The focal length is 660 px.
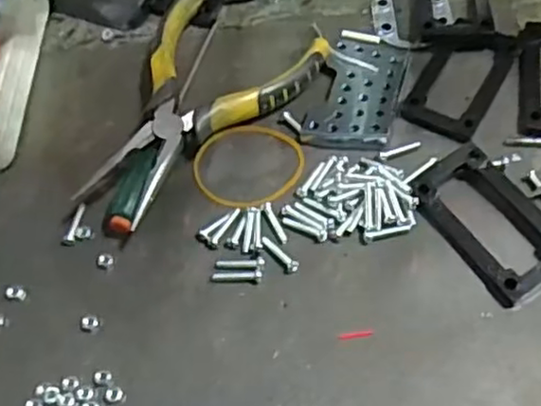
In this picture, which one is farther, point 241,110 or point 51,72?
point 51,72

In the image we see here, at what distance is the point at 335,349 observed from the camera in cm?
28.8

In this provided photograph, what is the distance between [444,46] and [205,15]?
144mm

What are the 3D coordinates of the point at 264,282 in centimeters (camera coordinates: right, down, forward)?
(-0.3, 3.7, 30.8)

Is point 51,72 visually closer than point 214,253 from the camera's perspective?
No

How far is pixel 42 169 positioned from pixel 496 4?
0.277m

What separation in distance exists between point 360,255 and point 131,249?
4.42 inches

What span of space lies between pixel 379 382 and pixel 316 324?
0.122ft

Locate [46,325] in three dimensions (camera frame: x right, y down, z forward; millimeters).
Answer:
(-102, 56, 306)

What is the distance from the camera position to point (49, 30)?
412 mm

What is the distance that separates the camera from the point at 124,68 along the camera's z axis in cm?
39.1

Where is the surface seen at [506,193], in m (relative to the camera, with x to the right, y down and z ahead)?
(0.113, -0.004, 0.312)

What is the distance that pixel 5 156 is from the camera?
0.355m

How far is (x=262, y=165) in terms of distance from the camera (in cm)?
34.4

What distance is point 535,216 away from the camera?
0.303 m

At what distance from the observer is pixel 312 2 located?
405mm

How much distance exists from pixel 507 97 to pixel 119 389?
24.4cm

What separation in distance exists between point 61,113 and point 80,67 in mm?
34

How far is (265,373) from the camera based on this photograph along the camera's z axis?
0.286 m

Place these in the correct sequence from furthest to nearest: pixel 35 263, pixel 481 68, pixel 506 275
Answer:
pixel 481 68, pixel 35 263, pixel 506 275

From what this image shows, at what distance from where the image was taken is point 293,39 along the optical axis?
394 millimetres

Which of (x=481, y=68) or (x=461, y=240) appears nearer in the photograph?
(x=461, y=240)

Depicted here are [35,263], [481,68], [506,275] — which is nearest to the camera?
[506,275]
